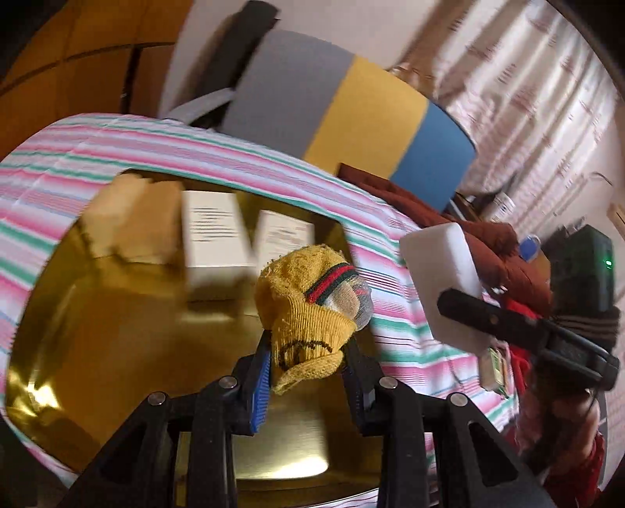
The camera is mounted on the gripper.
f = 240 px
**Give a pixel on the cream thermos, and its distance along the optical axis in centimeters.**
The camera can't see the cream thermos from here.

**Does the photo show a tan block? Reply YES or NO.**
YES

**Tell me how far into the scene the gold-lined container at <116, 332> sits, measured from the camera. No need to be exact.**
I'd estimate 14 centimetres.

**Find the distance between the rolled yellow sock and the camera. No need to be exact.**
The rolled yellow sock sits about 11 centimetres away.

